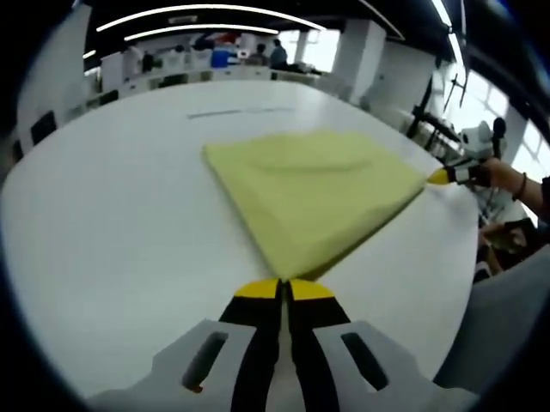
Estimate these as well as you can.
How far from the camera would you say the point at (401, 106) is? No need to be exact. Approx. 327 centimetres.
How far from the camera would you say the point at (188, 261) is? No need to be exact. Approx. 13 centimetres.
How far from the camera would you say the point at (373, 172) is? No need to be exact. Approx. 26 centimetres.
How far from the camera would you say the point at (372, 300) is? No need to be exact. Approx. 12 centimetres.
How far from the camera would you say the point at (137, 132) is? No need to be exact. Approx. 27 centimetres.
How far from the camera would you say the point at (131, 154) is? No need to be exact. Approx. 21 centimetres.
